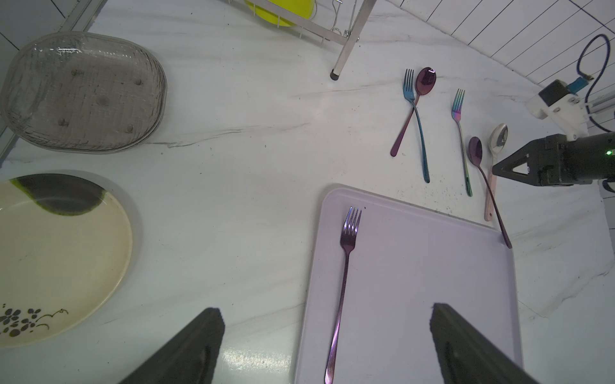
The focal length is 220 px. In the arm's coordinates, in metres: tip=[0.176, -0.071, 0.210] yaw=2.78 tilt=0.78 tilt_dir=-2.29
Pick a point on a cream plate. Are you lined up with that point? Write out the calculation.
Cream plate: pixel (65, 224)
Where the gripper would land, going straight down: (263, 271)
Error right in the picture ≈ -0.206 m
Error up in the picture ≈ 0.049 m
Picture right, in the arm's axes = (cos(yaw), sin(yaw)) = (cos(2.78), sin(2.78)) = (-0.935, 0.354)
Picture up, in the arm's axes = (-sin(yaw), cos(yaw)) = (-0.354, -0.935)
Move = error right × picture right + error up × picture up = -0.206 × (-0.935, 0.354) + 0.049 × (-0.354, -0.935) = (0.175, -0.119) m
Goal = tip + move = (0.176, -0.071) + (0.175, -0.119) = (0.351, -0.190) m
Length of the move = √(0.175² + (-0.119)²) = 0.212 m
Lined up (within 0.02 m)? 0.212 ≥ 0.02, so no
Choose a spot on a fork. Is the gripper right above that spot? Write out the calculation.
Fork: pixel (353, 218)
Where the gripper would land, going straight down: (263, 271)
Error right in the picture ≈ 0.131 m
Error up in the picture ≈ 0.069 m
Picture right, in the arm's axes = (cos(yaw), sin(yaw)) = (cos(2.78), sin(2.78)) = (-0.935, 0.354)
Picture up, in the arm's axes = (-sin(yaw), cos(yaw)) = (-0.354, -0.935)
Move = error right × picture right + error up × picture up = 0.131 × (-0.935, 0.354) + 0.069 × (-0.354, -0.935) = (-0.147, -0.018) m
Goal = tip + move = (0.176, -0.071) + (-0.147, -0.018) = (0.029, -0.089) m
Length of the move = √((-0.147)² + (-0.018)²) = 0.148 m
Lined up (within 0.02 m)? 0.148 ≥ 0.02, so no
